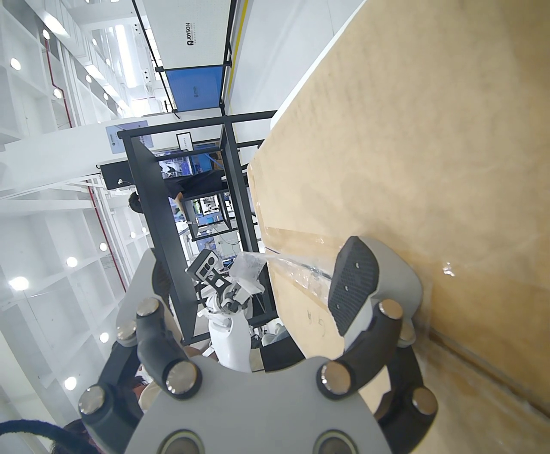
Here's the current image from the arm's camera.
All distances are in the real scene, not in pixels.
| range pixel (77, 135) to pixel (285, 183) | 4.12 metres. |
| range pixel (181, 314) to pixel (59, 235) | 4.45 metres. |
| range pixel (299, 157) to pixel (84, 165) | 4.06 metres. |
| farther target (pixel (181, 314), pixel (84, 165)) | Pixel (84, 165). |
